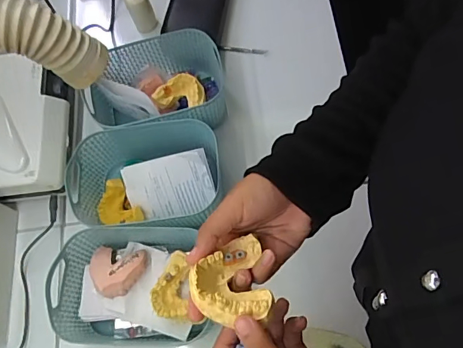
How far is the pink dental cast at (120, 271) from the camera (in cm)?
48.1
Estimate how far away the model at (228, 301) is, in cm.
31.6
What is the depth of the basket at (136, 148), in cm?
51.9
